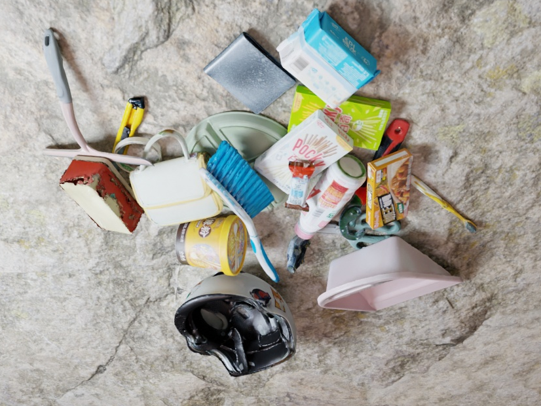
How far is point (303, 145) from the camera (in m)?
1.005
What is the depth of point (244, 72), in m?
0.953
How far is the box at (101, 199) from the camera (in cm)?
112.6
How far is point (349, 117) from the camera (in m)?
0.978
